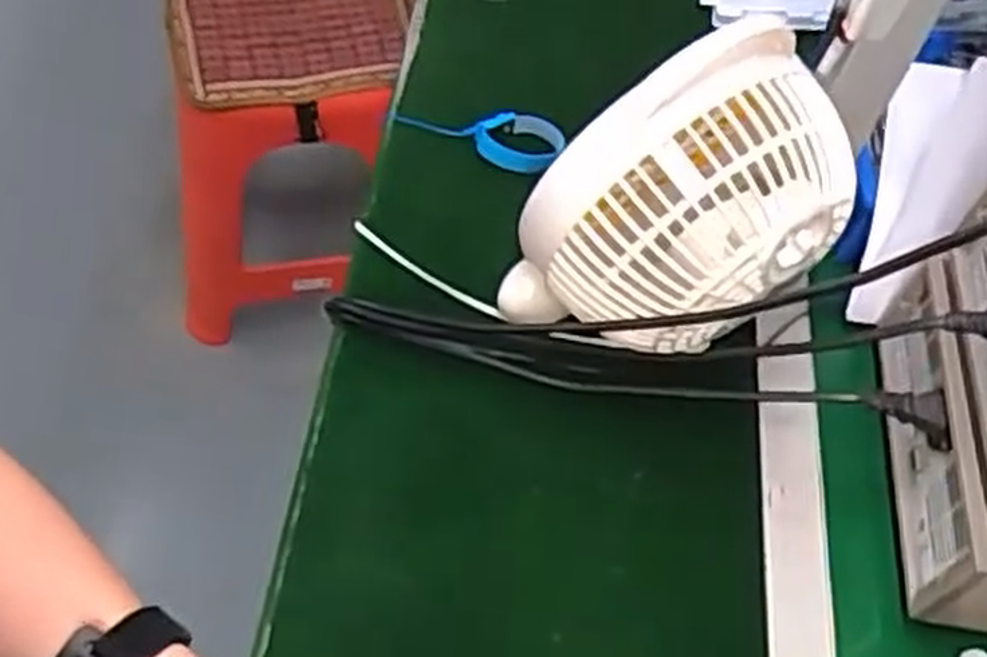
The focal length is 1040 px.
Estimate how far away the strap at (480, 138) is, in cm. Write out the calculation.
Edges: (393, 119), (564, 148)
Real size: about 13.7 cm
Size in pixels = sqrt((564 - 393)^2 + (148 - 119)^2) = 173 px
Depth = focal length * real size / size in pixels = 1040 * 13.7 / 173 = 82.4 cm
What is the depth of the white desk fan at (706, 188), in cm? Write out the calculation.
Edges: (542, 278), (837, 111)
Real size: about 21.0 cm
Size in pixels = sqrt((837 - 542)^2 + (278 - 111)^2) = 339 px
Depth = focal length * real size / size in pixels = 1040 * 21.0 / 339 = 64.4 cm
